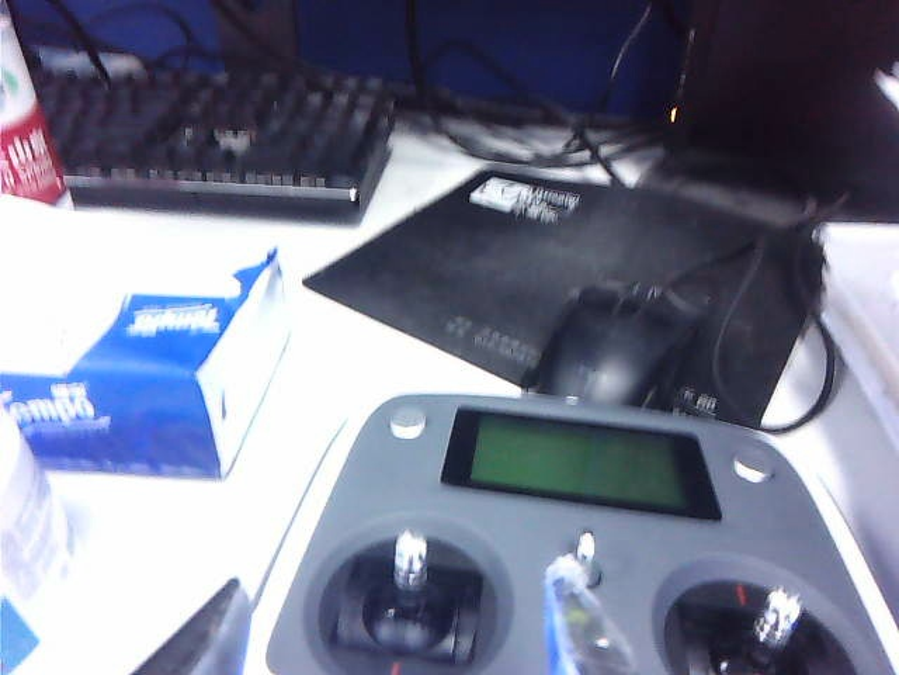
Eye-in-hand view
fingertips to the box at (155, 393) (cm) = 16
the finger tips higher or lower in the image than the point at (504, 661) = higher
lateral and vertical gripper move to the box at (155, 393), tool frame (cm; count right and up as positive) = -10, -5
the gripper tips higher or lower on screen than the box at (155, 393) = lower
